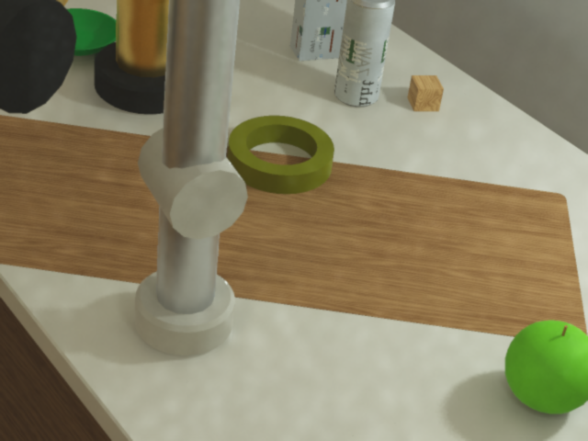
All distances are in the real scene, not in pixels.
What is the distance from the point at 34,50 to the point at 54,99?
1.409 ft

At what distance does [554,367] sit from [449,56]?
2.685ft

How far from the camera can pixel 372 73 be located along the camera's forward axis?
4.262 feet

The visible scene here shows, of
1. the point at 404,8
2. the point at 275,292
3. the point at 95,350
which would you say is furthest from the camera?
the point at 404,8

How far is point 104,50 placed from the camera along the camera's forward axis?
1304mm

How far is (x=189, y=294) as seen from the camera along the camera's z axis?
956 millimetres

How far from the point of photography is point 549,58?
150.4cm

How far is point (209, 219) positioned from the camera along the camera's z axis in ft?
2.95

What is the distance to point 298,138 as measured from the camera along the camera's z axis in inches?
48.89

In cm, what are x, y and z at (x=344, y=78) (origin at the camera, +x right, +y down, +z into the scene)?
(5.9, -16.3, 130.8)

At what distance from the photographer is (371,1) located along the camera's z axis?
4.099 feet

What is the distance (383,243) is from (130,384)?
12.22 inches

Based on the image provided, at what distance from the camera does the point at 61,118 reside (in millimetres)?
1247

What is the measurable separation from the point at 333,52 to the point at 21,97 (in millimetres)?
611

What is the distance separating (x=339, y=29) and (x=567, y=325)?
56.8cm

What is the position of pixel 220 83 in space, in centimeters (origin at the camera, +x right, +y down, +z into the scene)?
(-5.4, -10.1, 83.8)

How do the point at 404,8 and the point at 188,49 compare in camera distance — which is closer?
the point at 188,49

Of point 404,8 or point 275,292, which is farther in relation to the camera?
point 404,8

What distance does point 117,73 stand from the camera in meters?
1.26

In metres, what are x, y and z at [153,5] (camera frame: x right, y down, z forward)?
(-0.149, -0.228, 1.213)

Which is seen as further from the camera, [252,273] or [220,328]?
[252,273]

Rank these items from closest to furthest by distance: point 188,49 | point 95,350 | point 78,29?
point 188,49 → point 95,350 → point 78,29

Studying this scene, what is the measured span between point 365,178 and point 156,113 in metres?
0.25
